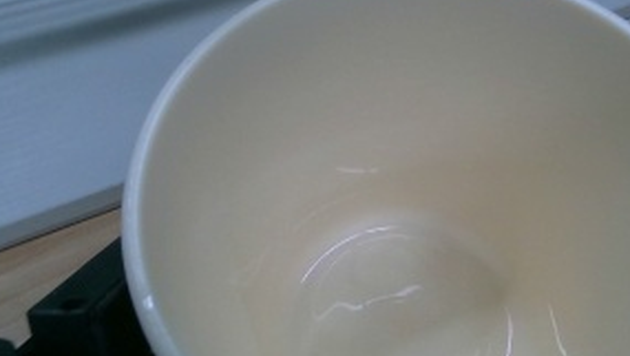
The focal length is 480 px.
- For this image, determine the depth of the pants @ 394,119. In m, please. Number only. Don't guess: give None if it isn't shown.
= None
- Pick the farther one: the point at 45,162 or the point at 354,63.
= point at 45,162
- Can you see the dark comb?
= no
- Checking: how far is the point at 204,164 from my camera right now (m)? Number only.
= 0.085
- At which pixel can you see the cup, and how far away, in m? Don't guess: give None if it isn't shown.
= 441,211, 0.128 m
